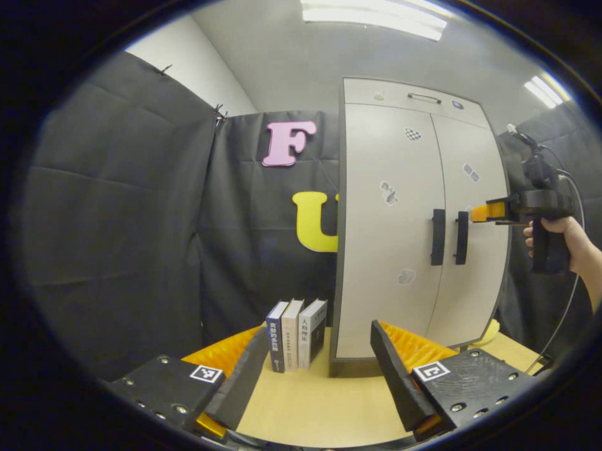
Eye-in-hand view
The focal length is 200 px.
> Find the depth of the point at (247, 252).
102.0 cm.
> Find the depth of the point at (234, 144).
106.6 cm.
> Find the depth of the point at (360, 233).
46.2 cm.
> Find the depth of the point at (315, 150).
103.1 cm.
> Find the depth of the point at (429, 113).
42.7 cm.
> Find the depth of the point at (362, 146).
45.9 cm.
